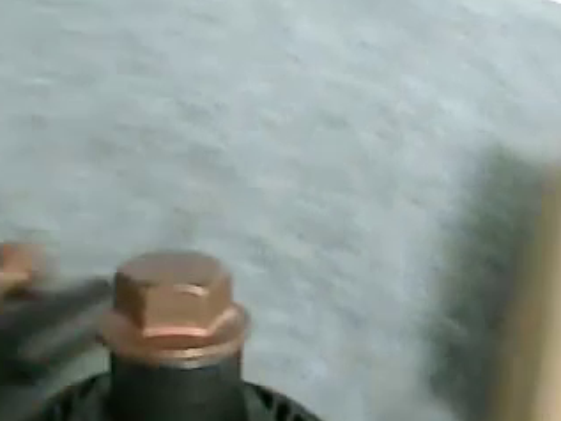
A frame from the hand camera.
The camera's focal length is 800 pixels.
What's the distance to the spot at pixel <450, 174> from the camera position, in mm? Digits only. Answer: 312
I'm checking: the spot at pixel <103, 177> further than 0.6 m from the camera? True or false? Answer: False.
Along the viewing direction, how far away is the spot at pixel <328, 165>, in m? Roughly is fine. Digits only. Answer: 0.29
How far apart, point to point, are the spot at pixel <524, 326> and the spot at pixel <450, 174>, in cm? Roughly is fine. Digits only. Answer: 8
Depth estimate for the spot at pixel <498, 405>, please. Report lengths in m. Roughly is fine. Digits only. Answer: 0.23
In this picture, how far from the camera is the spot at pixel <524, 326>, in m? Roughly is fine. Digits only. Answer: 0.25
